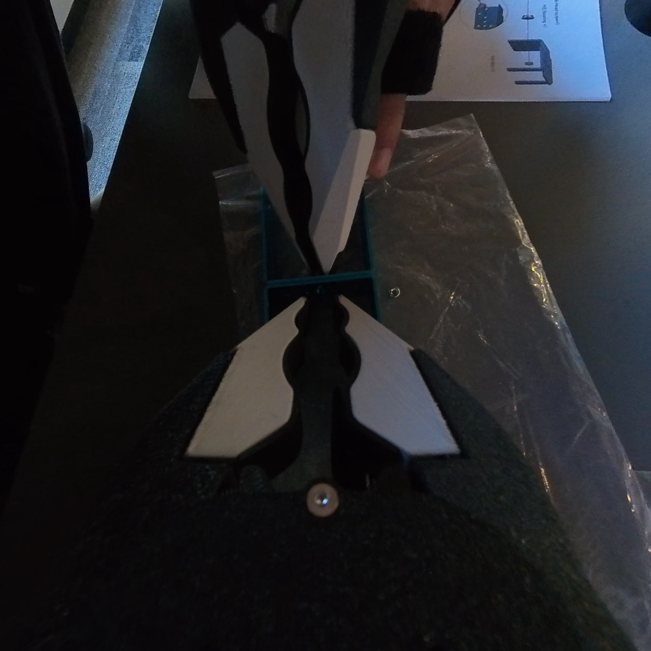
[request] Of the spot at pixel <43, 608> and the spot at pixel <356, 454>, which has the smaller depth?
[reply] spot at pixel <356, 454>
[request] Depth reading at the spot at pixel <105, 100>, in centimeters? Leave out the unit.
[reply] 124.6
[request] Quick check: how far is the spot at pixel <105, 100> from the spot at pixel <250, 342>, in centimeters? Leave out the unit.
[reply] 182.4
